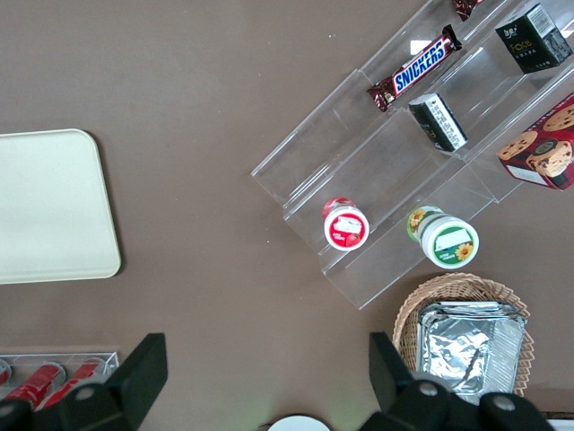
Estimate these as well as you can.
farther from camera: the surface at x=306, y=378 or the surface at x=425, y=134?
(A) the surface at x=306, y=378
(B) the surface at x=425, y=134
(A)
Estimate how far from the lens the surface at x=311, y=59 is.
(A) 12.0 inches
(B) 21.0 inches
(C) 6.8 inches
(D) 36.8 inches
(B)
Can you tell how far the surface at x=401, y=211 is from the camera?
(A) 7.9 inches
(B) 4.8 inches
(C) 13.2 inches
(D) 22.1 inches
(D)
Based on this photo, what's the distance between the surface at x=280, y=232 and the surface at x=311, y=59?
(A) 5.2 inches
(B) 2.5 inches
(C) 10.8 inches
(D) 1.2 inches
(C)
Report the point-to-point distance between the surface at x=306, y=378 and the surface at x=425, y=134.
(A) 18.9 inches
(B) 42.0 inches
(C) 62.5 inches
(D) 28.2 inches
(A)
